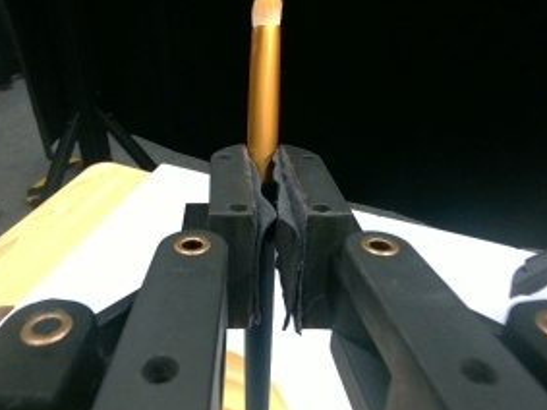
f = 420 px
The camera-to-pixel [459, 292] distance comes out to 375 mm.
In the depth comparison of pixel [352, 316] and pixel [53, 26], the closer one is pixel [352, 316].
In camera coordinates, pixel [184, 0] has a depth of 938 mm.
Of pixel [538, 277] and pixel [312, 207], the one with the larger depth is pixel [538, 277].
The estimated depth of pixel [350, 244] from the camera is 79 mm.
